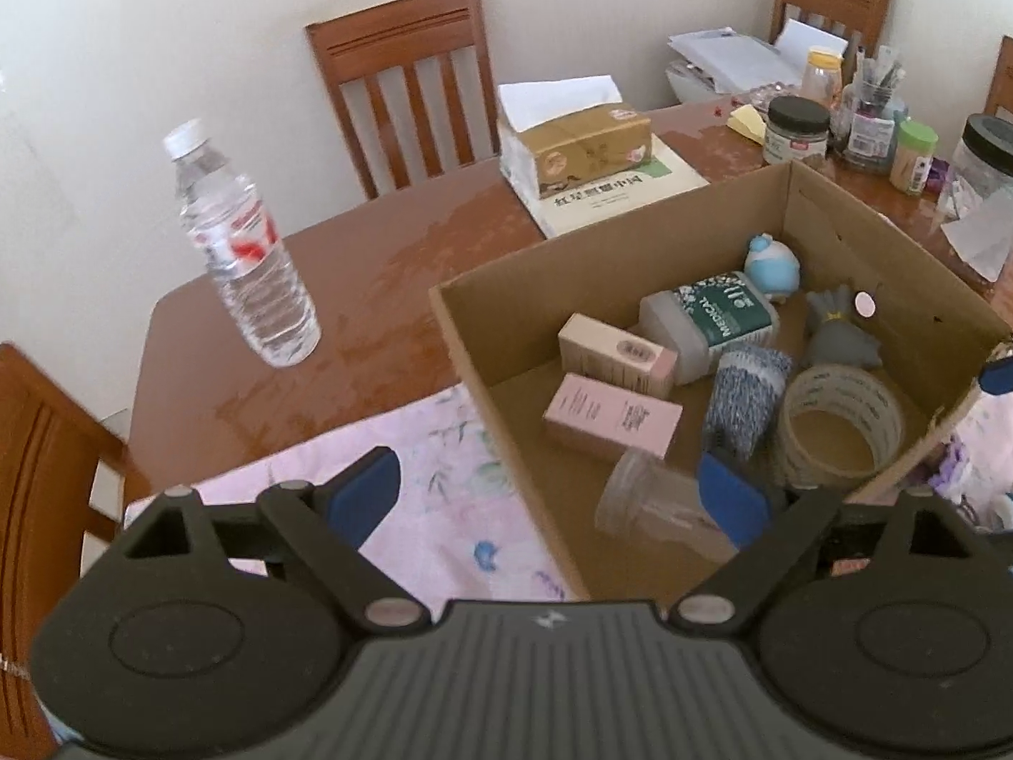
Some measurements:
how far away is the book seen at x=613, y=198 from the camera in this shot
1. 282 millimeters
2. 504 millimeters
2
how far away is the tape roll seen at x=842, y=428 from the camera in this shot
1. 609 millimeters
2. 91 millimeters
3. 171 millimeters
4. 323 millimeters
4
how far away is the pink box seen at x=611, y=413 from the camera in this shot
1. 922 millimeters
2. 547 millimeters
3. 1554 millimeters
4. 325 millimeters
4
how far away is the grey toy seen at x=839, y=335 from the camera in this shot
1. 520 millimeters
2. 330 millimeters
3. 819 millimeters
2
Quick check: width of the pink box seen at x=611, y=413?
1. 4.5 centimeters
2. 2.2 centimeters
1
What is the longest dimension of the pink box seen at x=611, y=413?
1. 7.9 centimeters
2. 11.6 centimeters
1
